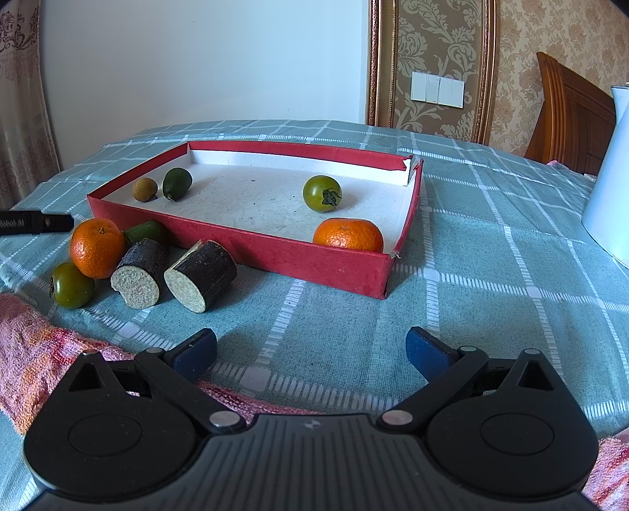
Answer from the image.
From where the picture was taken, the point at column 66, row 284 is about 0.152m away.
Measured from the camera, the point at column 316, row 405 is 0.125m away.
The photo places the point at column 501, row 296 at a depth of 0.180m.
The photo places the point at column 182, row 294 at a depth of 0.164m.
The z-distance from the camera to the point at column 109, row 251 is 0.161m.
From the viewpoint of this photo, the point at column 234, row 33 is 0.671m away.
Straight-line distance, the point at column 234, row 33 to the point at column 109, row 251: 0.862m.
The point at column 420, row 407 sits 0.059m from the camera.
